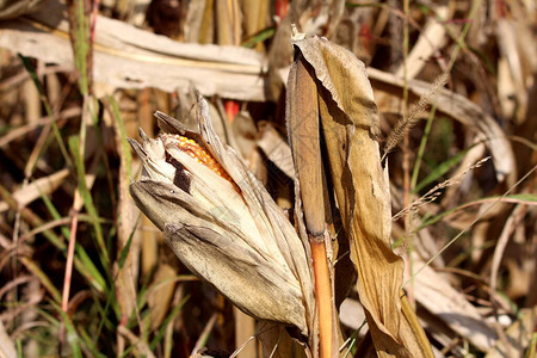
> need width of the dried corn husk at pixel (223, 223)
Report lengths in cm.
I'd put it at 8.8 centimetres.
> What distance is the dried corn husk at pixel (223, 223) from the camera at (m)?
The camera is 0.750 metres from the dried corn husk at pixel (223, 223).
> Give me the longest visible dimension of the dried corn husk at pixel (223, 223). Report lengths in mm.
Probably 210 millimetres.
